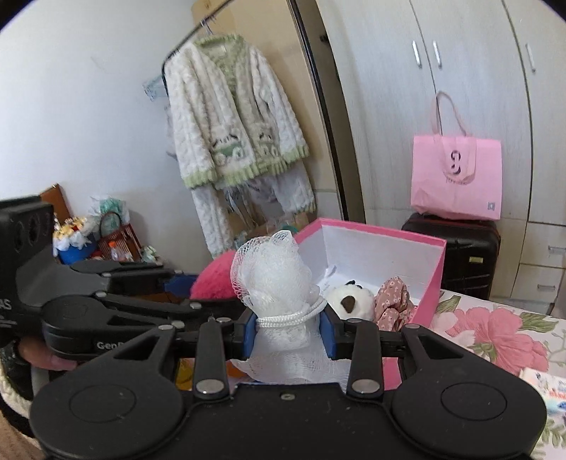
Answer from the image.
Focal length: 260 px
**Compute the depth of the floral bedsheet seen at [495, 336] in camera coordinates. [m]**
0.251 metres.

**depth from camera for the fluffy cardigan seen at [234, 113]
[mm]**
900 millimetres.

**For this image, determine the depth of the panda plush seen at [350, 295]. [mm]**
290 millimetres.

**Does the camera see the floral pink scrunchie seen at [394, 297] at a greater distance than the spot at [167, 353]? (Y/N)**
Y.

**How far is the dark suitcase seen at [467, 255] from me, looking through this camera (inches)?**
26.6 inches.

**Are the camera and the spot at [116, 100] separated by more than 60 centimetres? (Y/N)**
Y.

